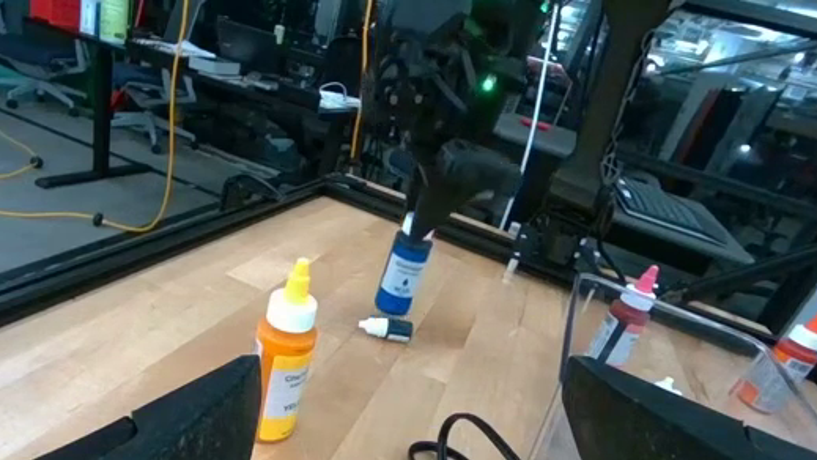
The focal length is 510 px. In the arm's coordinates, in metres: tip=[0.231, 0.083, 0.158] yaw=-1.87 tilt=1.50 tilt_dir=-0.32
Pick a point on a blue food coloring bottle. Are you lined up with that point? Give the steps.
Blue food coloring bottle: pixel (399, 271)
Where the gripper would land, going straight down: below the image
Error right in the image ≈ 0.061 m
Error up in the image ≈ 0.343 m
Image right, in the arm's axes = (cos(yaw), sin(yaw)) = (cos(-1.87), sin(-1.87)) = (-0.295, -0.956)
Image up, in the arm's axes = (-sin(yaw), cos(yaw)) = (0.956, -0.295)
Move = error right * image right + error up * image up = 0.061 * (-0.295, -0.956) + 0.343 * (0.956, -0.295) = (0.310, -0.160) m
Goal = tip + move = (0.231, 0.083) + (0.310, -0.160) = (0.541, -0.077) m
Length of the move = sqrt(0.310^2 + (-0.160)^2) = 0.349 m
Lined up (within 0.02 m)? 0.349 >= 0.02, so no
